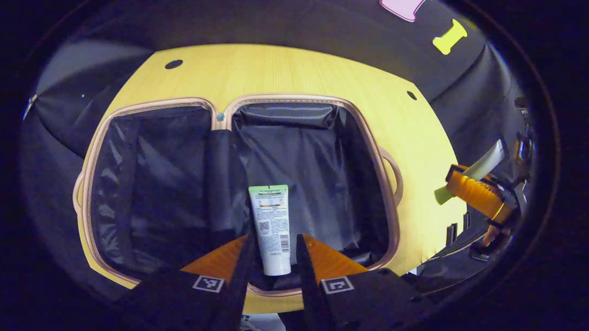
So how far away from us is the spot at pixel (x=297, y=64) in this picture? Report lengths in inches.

15.8 inches

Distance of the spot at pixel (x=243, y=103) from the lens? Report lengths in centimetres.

23.7 centimetres

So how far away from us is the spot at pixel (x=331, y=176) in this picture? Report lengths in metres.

0.277 metres

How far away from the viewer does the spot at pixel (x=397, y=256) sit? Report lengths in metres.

0.274 metres

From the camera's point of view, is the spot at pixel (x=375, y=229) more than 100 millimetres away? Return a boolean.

True

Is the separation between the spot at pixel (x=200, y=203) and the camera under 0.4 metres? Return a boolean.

True

